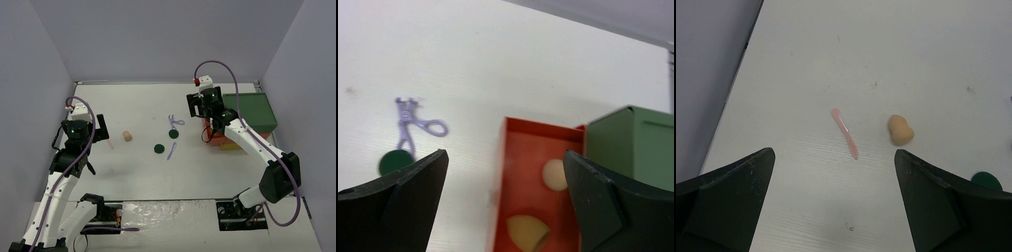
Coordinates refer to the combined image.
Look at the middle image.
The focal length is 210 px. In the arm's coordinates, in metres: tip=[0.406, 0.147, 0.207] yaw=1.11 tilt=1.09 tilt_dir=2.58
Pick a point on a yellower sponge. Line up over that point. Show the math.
Yellower sponge: pixel (528, 231)
Going straight down, the gripper lands at: (482, 164)
Offset right in the image ≈ 0.049 m
Offset up in the image ≈ -0.082 m
Image right, in the arm's axes = (cos(yaw), sin(yaw)) = (cos(1.11), sin(1.11)) = (0.445, 0.896)
Image up, in the arm's axes = (-sin(yaw), cos(yaw)) = (-0.896, 0.445)
Move = offset right × image right + offset up × image up = 0.049 × (0.445, 0.896) + (-0.082) × (-0.896, 0.445) = (0.095, 0.007) m
Goal = tip + move = (0.406, 0.147) + (0.095, 0.007) = (0.501, 0.154) m
Length of the move = √(0.095² + 0.007²) = 0.095 m
Lined up already (within 0.02 m)? 0.095 ≥ 0.02, so no
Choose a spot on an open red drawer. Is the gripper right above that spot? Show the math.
Open red drawer: pixel (529, 149)
Going straight down, the gripper lands at: (482, 164)
Offset right in the image ≈ 0.064 m
Offset up in the image ≈ 0.019 m
Image right, in the arm's axes = (cos(yaw), sin(yaw)) = (cos(1.11), sin(1.11)) = (0.445, 0.896)
Image up, in the arm's axes = (-sin(yaw), cos(yaw)) = (-0.896, 0.445)
Move = offset right × image right + offset up × image up = 0.064 × (0.445, 0.896) + 0.019 × (-0.896, 0.445) = (0.011, 0.066) m
Goal = tip + move = (0.406, 0.147) + (0.011, 0.066) = (0.417, 0.213) m
Length of the move = √(0.011² + 0.066²) = 0.067 m
Lined up (within 0.02 m)? 0.067 ≥ 0.02, so no
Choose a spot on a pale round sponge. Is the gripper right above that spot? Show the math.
Pale round sponge: pixel (554, 175)
Going straight down, the gripper lands at: (482, 164)
Offset right in the image ≈ 0.089 m
Offset up in the image ≈ -0.016 m
Image right, in the arm's axes = (cos(yaw), sin(yaw)) = (cos(1.11), sin(1.11)) = (0.445, 0.896)
Image up, in the arm's axes = (-sin(yaw), cos(yaw)) = (-0.896, 0.445)
Move = offset right × image right + offset up × image up = 0.089 × (0.445, 0.896) + (-0.016) × (-0.896, 0.445) = (0.054, 0.073) m
Goal = tip + move = (0.406, 0.147) + (0.054, 0.073) = (0.460, 0.220) m
Length of the move = √(0.054² + 0.073²) = 0.091 m
Lined up (within 0.02 m)? 0.091 ≥ 0.02, so no
